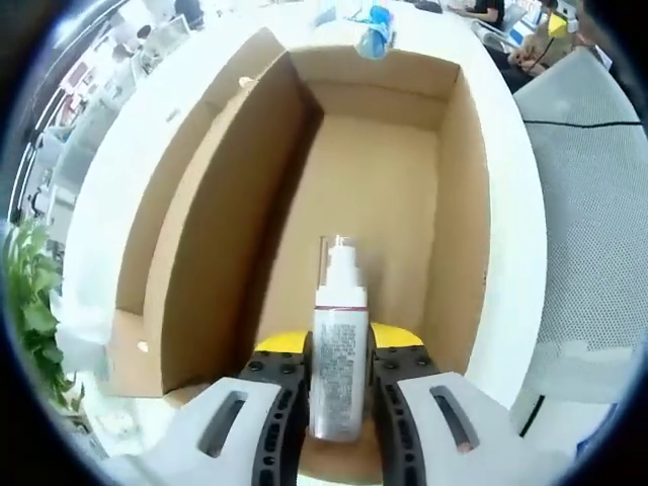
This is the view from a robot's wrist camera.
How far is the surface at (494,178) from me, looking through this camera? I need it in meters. 0.178 meters.
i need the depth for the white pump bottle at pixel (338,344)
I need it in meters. 0.094 meters.
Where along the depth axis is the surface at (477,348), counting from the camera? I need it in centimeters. 14.1 centimeters.
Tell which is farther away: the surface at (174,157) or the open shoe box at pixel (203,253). The surface at (174,157).
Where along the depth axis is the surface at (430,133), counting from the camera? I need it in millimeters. 195 millimeters.
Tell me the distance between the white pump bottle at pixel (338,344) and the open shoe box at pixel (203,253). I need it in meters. 0.096 meters.
